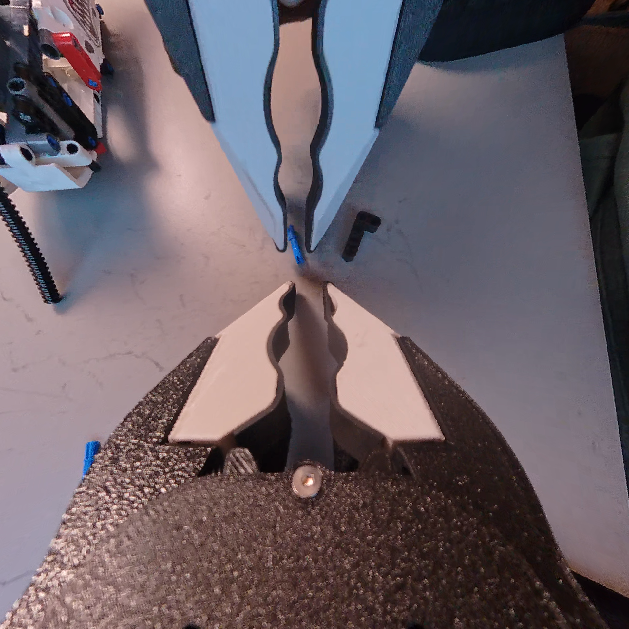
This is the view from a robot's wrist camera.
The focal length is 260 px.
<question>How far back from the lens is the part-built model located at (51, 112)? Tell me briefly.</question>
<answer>Roughly 0.119 m.</answer>
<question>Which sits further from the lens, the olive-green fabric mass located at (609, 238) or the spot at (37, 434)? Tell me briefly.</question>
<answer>The more distant is the olive-green fabric mass located at (609, 238).</answer>
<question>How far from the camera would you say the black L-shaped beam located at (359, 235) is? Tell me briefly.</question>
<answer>I'd estimate 0.160 m.</answer>
